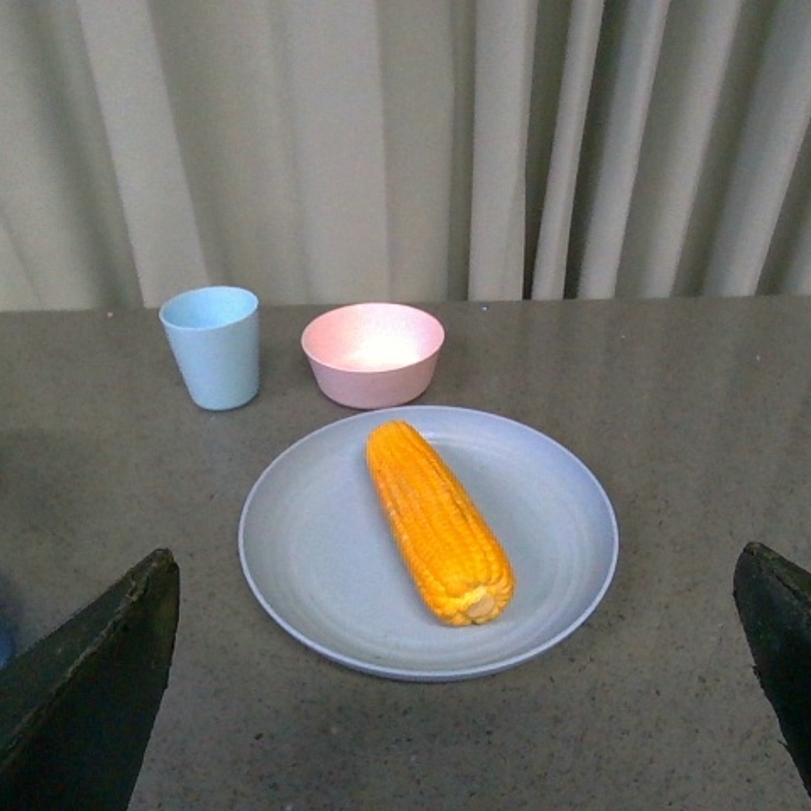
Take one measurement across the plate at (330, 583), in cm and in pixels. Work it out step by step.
True size ~ 21.7 cm
Edge pixels: (237, 544), (619, 544)
Size in the image = 619 - 237 = 382 px
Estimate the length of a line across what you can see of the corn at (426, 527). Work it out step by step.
True size ~ 4.9 cm
Edge pixels: (396, 543), (473, 504)
Size in the image = sqrt((473 - 396)**2 + (543 - 504)**2) = 86 px
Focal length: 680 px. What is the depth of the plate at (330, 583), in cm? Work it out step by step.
Depth = focal length * true size / size in the image = 680 * 21.7 / 382 = 38.6 cm
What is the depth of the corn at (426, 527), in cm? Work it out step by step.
Depth = focal length * true size / size in the image = 680 * 4.9 / 86 = 38.7 cm
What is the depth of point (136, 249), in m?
0.683
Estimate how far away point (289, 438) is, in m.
0.518
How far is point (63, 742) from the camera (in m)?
0.071
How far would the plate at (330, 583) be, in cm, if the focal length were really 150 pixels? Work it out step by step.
Depth = focal length * true size / size in the image = 150 * 21.7 / 382 = 8.5 cm
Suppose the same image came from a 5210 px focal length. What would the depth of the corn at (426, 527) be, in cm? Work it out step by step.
Depth = focal length * true size / size in the image = 5210 * 4.9 / 86 = 296.8 cm
